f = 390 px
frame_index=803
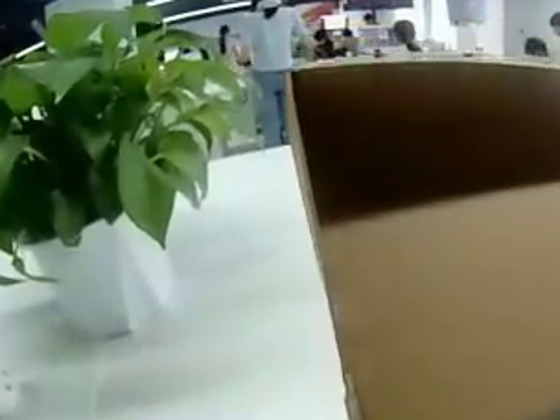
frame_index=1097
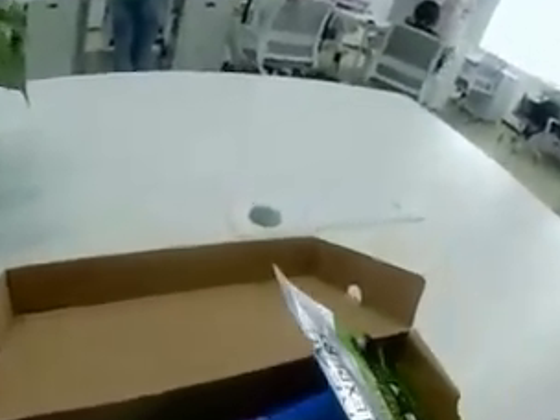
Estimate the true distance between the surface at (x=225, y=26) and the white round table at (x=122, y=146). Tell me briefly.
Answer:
About 267.2 cm, straight-line.
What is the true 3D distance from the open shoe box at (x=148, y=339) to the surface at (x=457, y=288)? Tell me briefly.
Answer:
Straight line: 36.7 cm.
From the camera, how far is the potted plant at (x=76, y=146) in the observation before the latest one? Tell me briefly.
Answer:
27.0 cm, roughly.
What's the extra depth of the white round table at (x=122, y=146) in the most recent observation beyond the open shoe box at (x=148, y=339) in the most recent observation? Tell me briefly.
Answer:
30.5 cm farther.
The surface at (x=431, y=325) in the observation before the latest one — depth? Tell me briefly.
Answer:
14.8 cm or so.
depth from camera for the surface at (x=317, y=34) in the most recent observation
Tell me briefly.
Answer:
Maybe 283.1 cm.
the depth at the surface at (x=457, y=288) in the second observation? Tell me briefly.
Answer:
That's 44.2 cm.
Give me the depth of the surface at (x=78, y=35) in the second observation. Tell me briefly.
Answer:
246.4 cm from the camera.
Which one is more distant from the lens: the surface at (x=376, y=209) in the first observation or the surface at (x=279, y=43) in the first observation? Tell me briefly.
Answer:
Looks like the surface at (x=279, y=43) in the first observation.
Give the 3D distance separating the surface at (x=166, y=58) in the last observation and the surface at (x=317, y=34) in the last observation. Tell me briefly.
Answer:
117.2 cm
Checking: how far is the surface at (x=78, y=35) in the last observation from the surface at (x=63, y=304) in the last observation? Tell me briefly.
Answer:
293.8 cm
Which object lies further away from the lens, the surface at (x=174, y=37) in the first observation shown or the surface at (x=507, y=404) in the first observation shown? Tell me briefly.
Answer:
I think the surface at (x=174, y=37) in the first observation shown.
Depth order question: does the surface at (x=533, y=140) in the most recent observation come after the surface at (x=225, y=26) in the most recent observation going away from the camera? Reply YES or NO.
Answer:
YES
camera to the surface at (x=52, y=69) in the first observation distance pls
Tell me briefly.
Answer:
Around 20.8 cm.
